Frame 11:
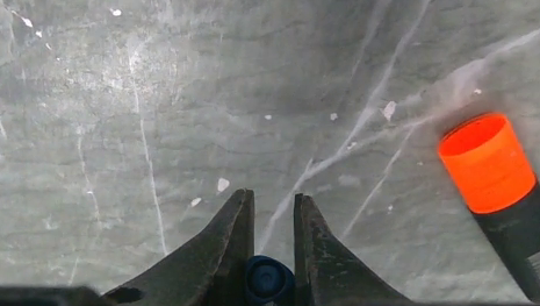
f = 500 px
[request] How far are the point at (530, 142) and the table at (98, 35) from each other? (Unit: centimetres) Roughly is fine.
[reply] 16
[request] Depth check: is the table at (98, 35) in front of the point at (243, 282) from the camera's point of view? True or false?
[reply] false
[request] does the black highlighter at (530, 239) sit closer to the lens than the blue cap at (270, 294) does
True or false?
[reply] false
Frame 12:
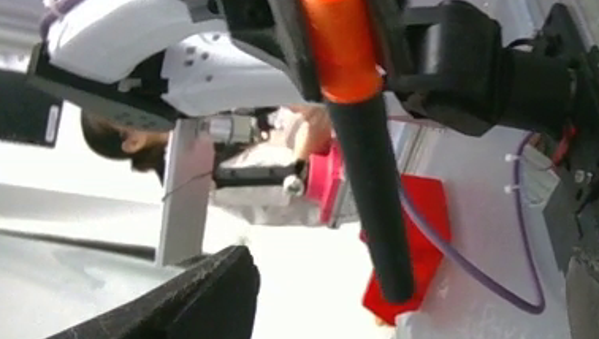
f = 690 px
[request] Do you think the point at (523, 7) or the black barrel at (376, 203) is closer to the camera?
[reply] black barrel at (376, 203)
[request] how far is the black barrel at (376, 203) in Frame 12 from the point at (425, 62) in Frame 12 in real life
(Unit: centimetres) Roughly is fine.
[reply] 30
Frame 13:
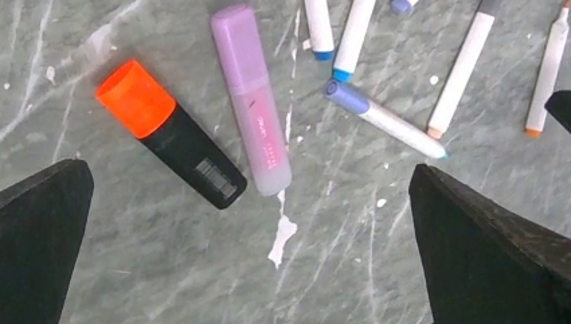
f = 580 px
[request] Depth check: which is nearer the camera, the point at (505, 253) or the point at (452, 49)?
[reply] point at (505, 253)
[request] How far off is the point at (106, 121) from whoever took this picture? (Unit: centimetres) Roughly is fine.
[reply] 29
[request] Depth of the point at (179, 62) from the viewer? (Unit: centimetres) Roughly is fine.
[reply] 30
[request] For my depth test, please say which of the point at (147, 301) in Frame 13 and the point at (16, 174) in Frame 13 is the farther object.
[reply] point at (147, 301) in Frame 13
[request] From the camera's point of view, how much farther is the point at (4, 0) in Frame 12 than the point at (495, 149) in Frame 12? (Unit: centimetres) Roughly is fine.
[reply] 17
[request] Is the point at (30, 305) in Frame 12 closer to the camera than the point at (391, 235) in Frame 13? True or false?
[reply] false
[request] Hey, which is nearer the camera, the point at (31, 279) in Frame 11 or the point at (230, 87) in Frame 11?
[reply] point at (230, 87) in Frame 11
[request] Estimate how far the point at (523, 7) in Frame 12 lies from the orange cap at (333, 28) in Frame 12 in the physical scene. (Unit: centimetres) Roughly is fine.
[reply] 56
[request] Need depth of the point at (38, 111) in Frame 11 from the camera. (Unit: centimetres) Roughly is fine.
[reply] 17
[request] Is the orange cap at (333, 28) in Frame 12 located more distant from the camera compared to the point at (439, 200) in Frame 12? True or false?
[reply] false
